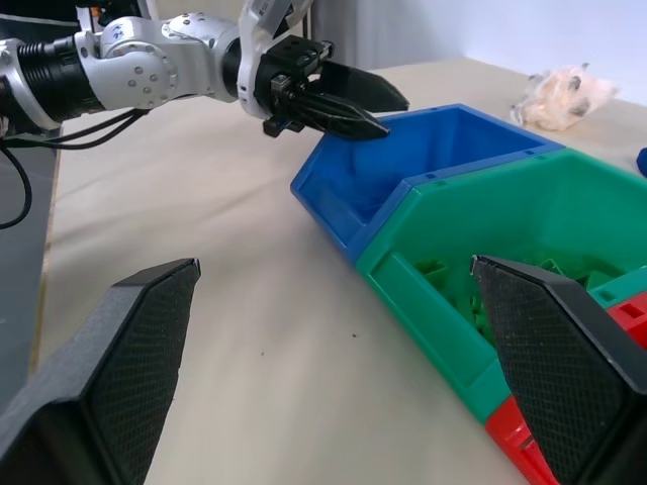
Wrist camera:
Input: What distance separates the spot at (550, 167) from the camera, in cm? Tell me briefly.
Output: The spot at (550, 167) appears at a camera distance of 28 cm.
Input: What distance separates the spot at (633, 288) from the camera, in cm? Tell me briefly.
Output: The spot at (633, 288) appears at a camera distance of 18 cm.
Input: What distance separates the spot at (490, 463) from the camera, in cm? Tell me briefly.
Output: The spot at (490, 463) appears at a camera distance of 19 cm.
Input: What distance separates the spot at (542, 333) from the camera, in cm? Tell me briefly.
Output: The spot at (542, 333) appears at a camera distance of 7 cm.
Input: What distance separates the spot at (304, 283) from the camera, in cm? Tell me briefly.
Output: The spot at (304, 283) appears at a camera distance of 31 cm.
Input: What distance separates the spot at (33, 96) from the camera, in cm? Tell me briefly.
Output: The spot at (33, 96) appears at a camera distance of 29 cm.
